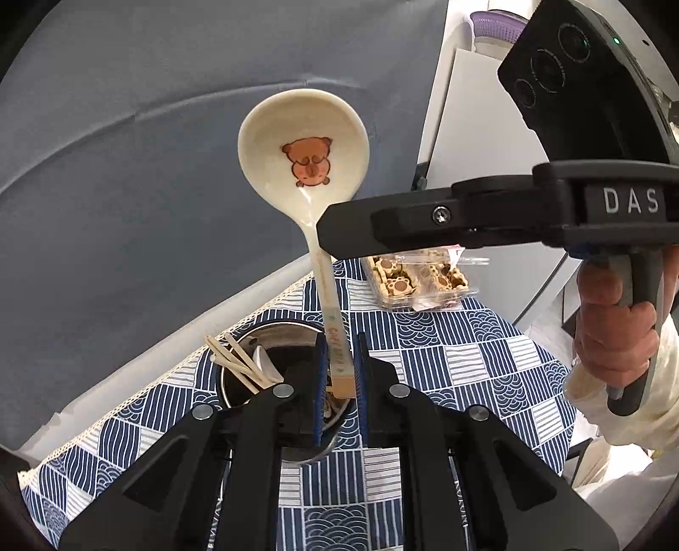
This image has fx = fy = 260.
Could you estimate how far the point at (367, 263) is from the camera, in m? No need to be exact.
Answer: 0.47 meters
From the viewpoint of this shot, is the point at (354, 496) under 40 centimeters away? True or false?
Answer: true
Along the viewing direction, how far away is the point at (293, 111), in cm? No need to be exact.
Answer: 8 centimeters
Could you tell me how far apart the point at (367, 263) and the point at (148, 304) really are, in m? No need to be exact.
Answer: 0.36 meters
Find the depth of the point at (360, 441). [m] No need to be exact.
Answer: 0.28 meters
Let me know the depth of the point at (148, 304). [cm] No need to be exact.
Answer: 28 centimeters
